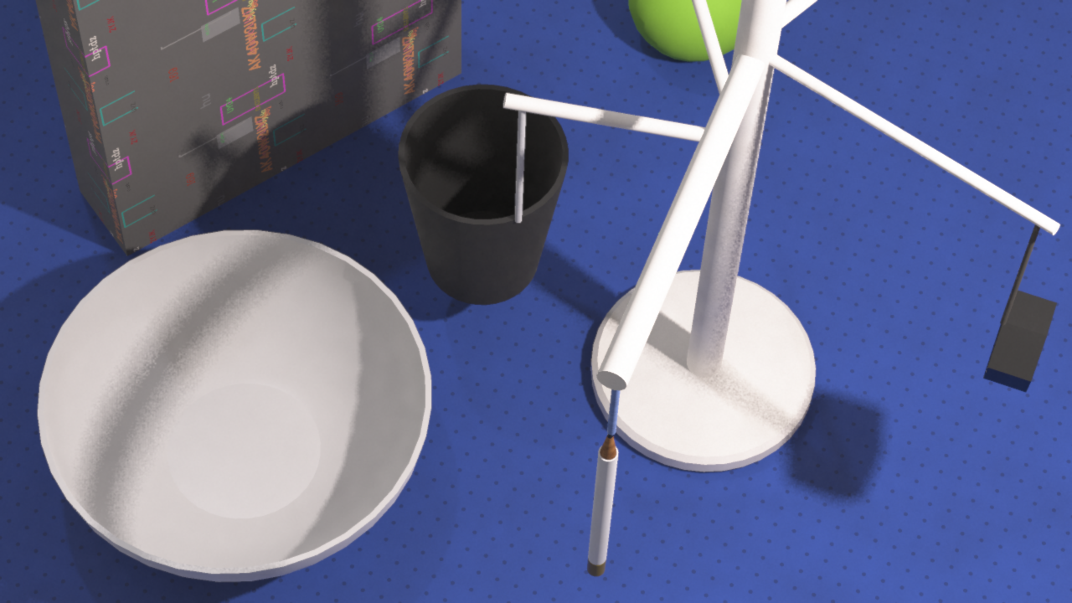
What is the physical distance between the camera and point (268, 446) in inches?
52.05

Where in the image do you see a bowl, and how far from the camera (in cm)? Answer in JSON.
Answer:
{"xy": [234, 404], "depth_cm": 133.4}

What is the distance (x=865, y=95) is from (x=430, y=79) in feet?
0.819

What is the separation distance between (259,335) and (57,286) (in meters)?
0.119

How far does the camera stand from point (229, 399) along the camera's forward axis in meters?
1.336

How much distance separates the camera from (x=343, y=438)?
132.3cm

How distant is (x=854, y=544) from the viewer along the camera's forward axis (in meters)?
1.306

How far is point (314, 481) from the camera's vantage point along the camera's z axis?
4.304 feet

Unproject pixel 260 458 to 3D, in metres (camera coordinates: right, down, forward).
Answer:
(-0.144, 0.082, 1.318)

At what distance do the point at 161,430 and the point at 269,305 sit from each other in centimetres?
8.7

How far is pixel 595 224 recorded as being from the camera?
140.3cm

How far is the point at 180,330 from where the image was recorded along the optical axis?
133.9 cm

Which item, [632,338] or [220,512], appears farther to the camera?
[220,512]

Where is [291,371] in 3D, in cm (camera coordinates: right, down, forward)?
(-13.0, 3.7, 134.3)

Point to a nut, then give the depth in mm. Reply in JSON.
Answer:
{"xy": [1020, 342], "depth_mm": 1126}

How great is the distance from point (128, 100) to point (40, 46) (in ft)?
0.663

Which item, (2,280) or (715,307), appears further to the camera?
(2,280)

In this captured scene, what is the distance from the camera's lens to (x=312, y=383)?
52.75 inches

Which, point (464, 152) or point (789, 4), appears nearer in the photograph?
point (789, 4)
